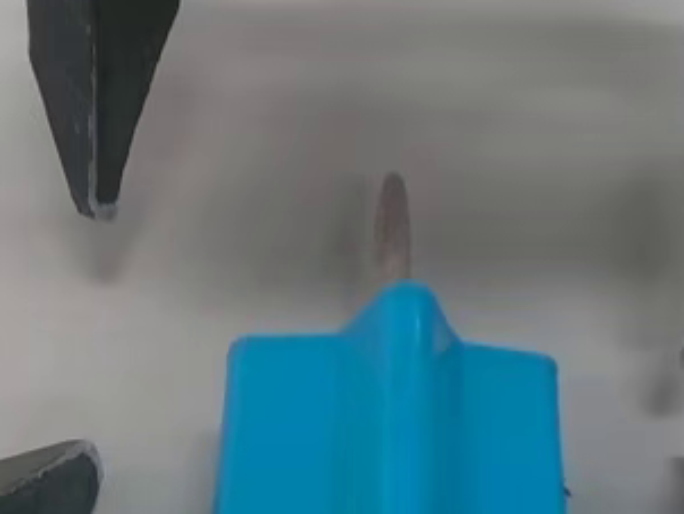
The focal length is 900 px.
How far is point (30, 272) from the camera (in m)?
0.117
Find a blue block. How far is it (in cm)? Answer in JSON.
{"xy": [392, 494], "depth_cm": 7.5}
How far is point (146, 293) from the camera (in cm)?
11.6
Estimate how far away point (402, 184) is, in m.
0.121
